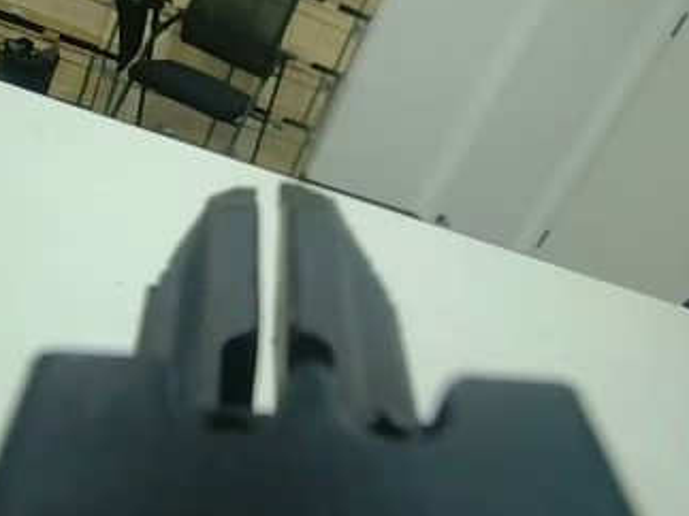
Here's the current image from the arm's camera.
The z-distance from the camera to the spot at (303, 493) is 0.05 metres.
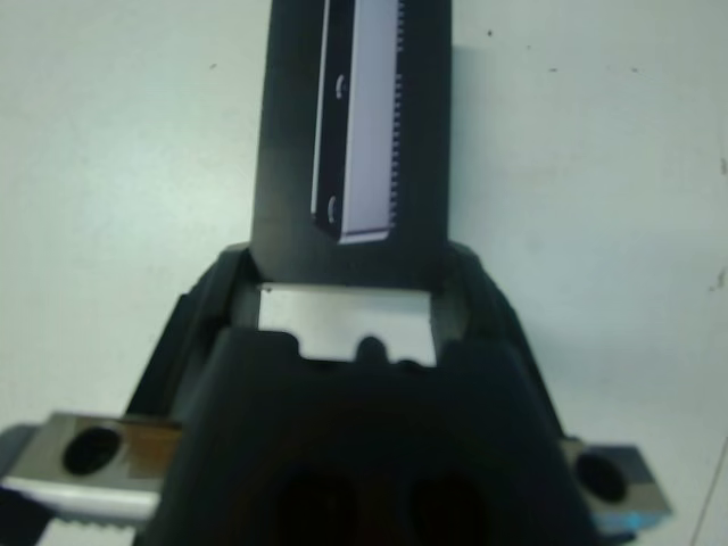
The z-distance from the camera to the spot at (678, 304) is 0.14 metres.
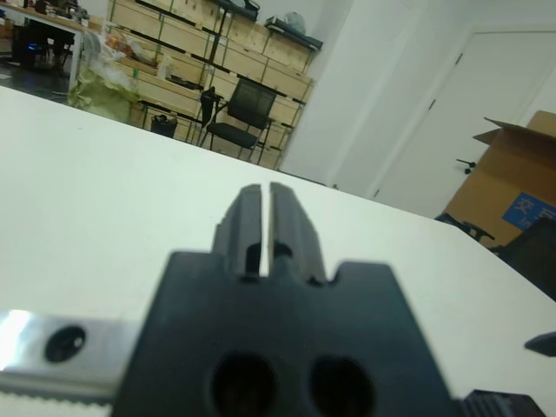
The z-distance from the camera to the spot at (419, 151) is 2.59 metres.
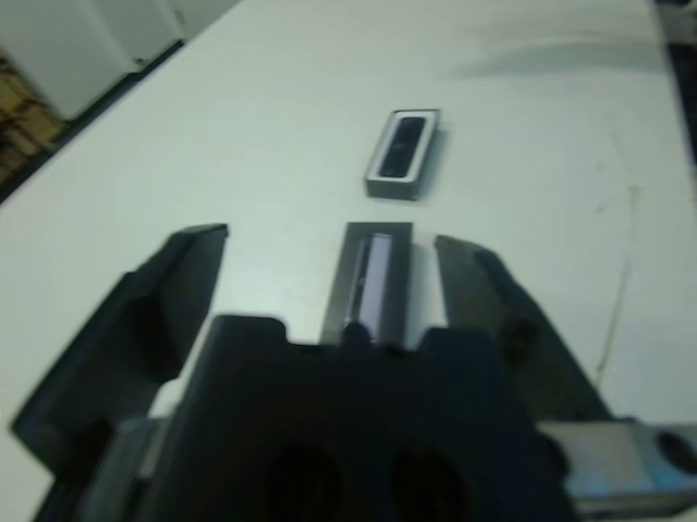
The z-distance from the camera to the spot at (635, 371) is 0.18 metres.
